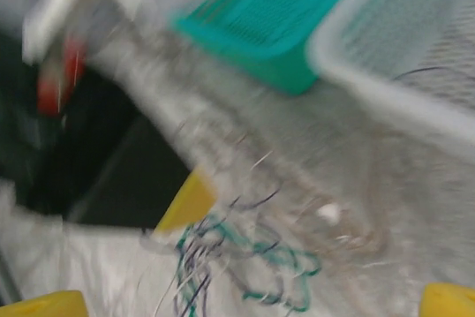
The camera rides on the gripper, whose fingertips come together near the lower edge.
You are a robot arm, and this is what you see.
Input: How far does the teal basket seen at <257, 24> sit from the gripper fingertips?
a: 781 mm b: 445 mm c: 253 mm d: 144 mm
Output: b
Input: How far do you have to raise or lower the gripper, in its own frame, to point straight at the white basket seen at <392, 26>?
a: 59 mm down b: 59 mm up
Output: b
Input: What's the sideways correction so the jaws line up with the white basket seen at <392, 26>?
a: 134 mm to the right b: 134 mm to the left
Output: a
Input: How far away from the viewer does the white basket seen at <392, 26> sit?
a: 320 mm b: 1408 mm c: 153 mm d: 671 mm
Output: a
